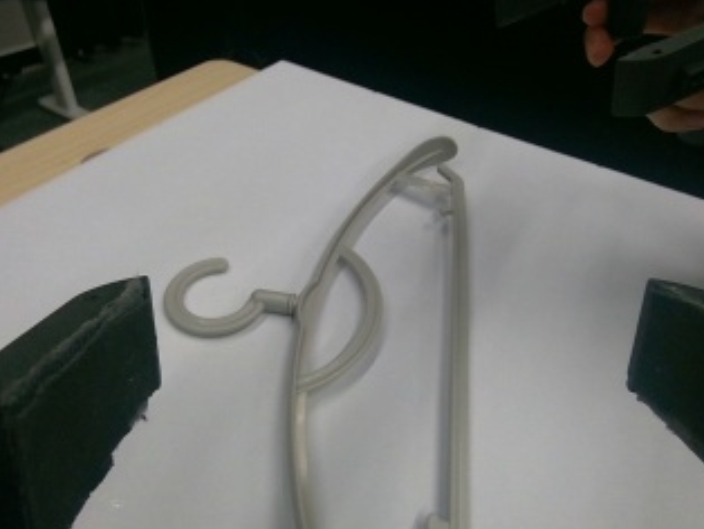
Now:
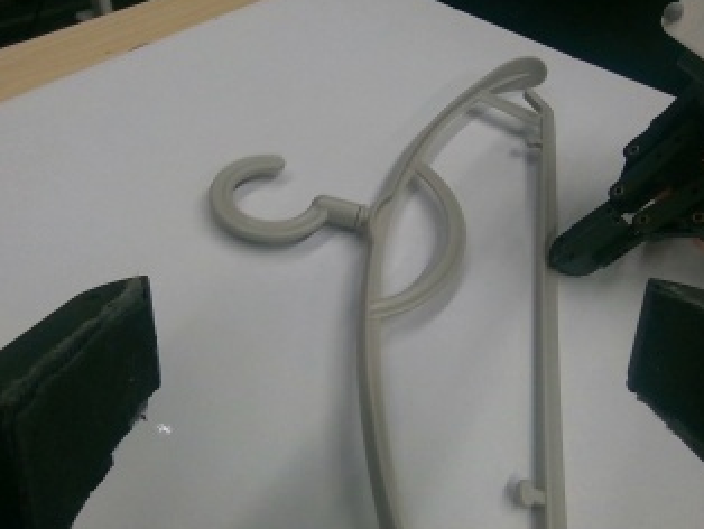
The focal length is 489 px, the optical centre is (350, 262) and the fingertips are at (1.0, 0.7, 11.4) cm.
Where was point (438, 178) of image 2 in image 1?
[360, 259]
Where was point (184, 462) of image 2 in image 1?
out of view
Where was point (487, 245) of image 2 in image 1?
[405, 312]
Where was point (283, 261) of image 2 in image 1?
[227, 350]
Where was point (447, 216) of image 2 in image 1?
[366, 292]
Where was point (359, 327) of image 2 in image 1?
[289, 400]
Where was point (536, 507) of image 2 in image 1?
out of view
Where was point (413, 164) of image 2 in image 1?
[338, 249]
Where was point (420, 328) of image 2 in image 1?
[343, 393]
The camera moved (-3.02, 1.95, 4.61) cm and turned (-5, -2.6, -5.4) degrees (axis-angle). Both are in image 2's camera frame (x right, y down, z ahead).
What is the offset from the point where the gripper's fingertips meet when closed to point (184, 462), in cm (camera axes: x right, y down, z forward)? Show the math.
In image 1: out of view, so can't triangulate
Estimated depth ≈ 18.1 cm
Right of the camera = (x - centre x) × depth / focal length = (184 - 350) × 18.1 / 489 = -6.1 cm
Down from the camera = (y - centre y) × depth / focal length = (462 - 262) × 18.1 / 489 = 7.4 cm
From the fingertips = (right, down, depth) - fingertips = (-6.1, 7.4, 18.1) - (1.0, 0.7, 11.4) = (-7.1, 6.7, 6.7) cm
Between the fingers? no
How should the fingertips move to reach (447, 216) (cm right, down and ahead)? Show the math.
In image 1: (366, 292)
Lens distortion: small
With the camera's turn undone = (366, 292) rotated by (5, 2.6, 5.4) degrees = (387, 252)
Shift in x = 387 - 447 = -60 px
Pixels from centre = 387 - 350 = 37 px
Depth = (focal length × move right - pixels from centre × move ahead) / shift = (489 × (-3.02) - 37 × 4.61) / (-60) = (-1476.78 - 170.57) / (-60) = -1647.35 / (-60) = 27.5 cm
Right of the camera = (x - centre x) × depth / focal length = (447 - 350) × 27.5 / 489 = 5.5 cm
Down from the camera = (y - centre y) × depth / focal length = (216 - 262) × 27.5 / 489 = -2.6 cm
From the fingertips = (right, down, depth) - fingertips = (5.5, -2.6, 27.5) - (1.0, 0.7, 11.4) = (4.5, -3.3, 16.1) cm
Between the fingers? no
